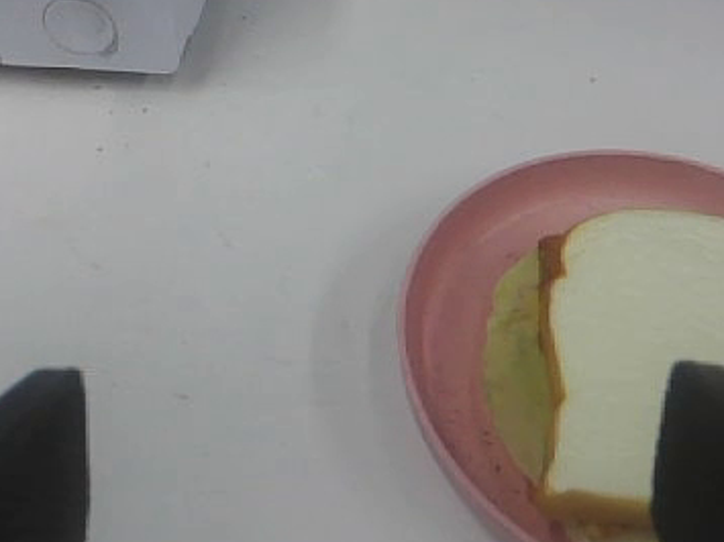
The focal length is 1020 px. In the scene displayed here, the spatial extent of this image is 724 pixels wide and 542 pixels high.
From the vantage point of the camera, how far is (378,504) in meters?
0.398

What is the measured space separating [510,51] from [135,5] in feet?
0.689

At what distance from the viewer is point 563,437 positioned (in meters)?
0.361

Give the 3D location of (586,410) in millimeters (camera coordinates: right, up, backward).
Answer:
(80, -49, -369)

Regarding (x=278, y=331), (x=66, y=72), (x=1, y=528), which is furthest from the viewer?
(x=66, y=72)

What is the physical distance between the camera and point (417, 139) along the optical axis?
0.522 metres

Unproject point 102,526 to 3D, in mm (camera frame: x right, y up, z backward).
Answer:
(-96, -94, -392)

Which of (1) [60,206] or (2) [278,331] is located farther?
(1) [60,206]

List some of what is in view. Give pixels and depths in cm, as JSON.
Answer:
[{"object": "sandwich", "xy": [649, 339], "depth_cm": 39.0}, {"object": "round pink plate", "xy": [439, 316], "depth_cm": 44.1}]

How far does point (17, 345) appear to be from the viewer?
441mm

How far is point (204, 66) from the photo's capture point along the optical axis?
0.557 meters

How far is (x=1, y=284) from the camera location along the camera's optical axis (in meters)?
0.462

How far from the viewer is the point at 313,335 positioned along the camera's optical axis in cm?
44.5

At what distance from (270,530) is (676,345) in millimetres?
167

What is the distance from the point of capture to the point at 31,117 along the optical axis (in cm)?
52.9

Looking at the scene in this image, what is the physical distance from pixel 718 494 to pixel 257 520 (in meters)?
0.305

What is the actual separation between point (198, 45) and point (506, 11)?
182 millimetres

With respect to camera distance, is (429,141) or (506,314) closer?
(506,314)
